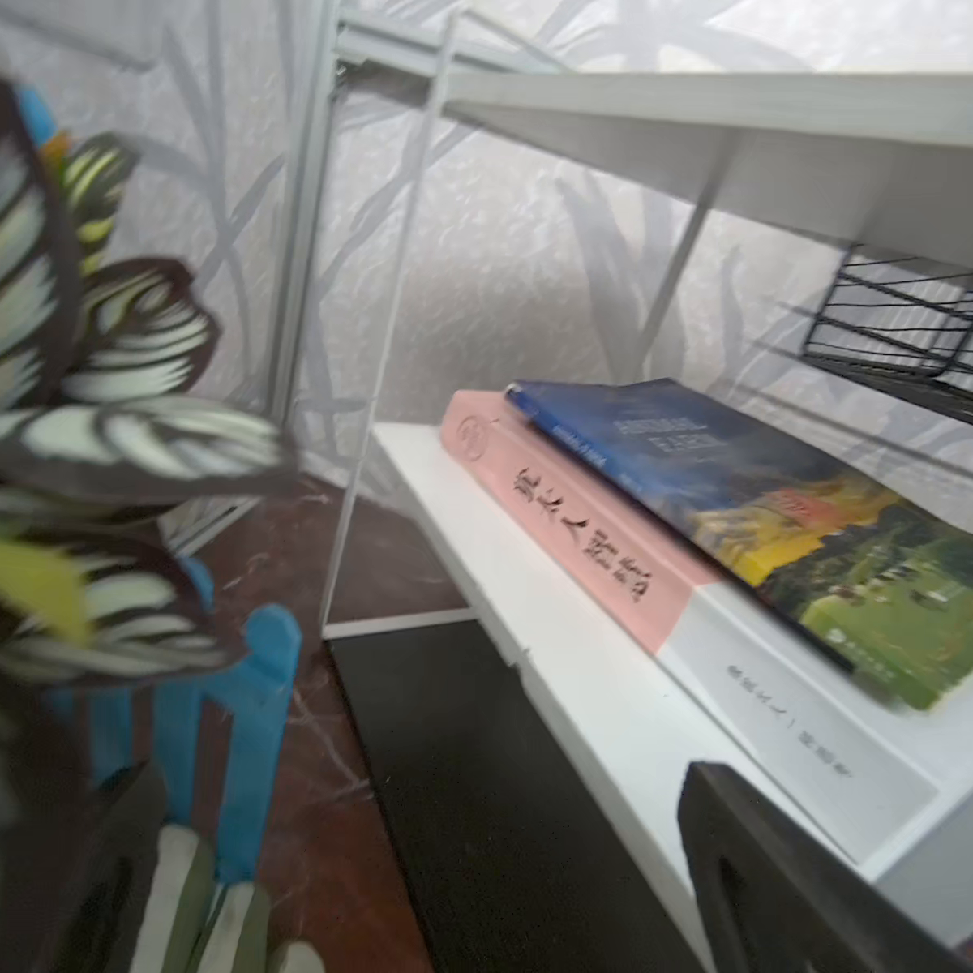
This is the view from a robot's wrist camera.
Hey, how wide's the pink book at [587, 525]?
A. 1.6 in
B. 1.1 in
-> A
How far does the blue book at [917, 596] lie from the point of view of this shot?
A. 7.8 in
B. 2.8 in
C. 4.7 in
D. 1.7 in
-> A
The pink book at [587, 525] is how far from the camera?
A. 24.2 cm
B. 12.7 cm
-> A
